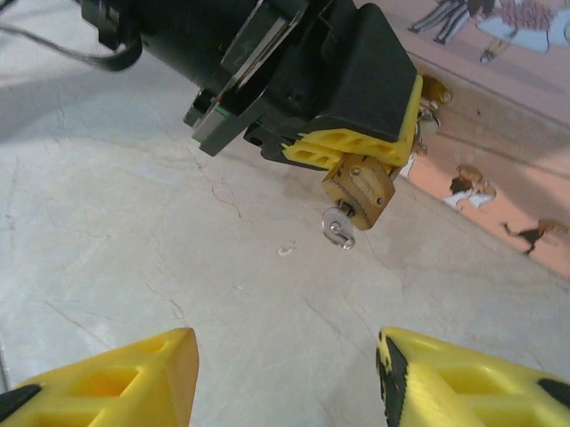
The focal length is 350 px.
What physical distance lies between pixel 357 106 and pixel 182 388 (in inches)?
4.16

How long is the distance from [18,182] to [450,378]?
291 millimetres

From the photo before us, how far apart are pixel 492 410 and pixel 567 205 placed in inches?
6.12

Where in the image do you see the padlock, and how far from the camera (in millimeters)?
(359,189), 153 millimeters

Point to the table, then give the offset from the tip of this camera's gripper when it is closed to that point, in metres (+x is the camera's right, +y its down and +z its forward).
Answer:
(134, 221), offset (-0.098, -0.030, 0.137)

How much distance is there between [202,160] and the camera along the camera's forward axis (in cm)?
25.2

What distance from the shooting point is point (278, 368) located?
182 mm

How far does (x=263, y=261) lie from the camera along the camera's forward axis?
21.2 centimetres

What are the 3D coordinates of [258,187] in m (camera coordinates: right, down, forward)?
(-0.015, -0.019, 0.239)

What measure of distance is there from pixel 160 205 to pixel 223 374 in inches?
4.57

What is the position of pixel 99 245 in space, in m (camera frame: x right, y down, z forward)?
(-0.116, 0.020, 0.222)

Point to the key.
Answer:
[338, 228]

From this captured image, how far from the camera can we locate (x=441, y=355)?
2.90 inches

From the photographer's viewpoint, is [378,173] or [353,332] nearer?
[378,173]

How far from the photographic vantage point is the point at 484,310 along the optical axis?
19.2cm

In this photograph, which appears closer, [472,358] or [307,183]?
[472,358]

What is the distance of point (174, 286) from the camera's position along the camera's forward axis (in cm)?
20.6

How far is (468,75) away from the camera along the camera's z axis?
0.167 meters

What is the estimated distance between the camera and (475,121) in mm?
174

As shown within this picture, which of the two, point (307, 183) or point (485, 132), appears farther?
point (307, 183)
